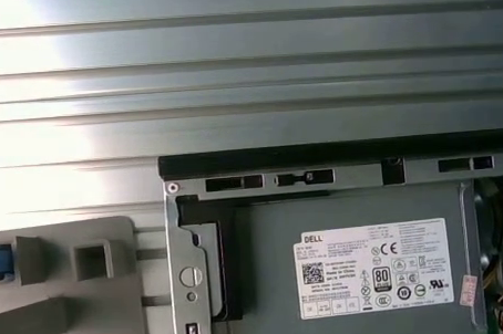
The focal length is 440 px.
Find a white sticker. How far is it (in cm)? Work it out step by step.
Position in the image: (375, 268)
Endpoints: (297, 276), (448, 260)
Size in the image = √((448 − 297)² + (276 − 260)²) = 152 px
Physical size ≈ 7.7 cm
Distance = focal length × physical size ÷ size in the image = 440 × 7.7 ÷ 152 = 22.3 cm
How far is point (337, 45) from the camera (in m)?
0.381
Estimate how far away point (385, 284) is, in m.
0.218
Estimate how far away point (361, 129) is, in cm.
38.0
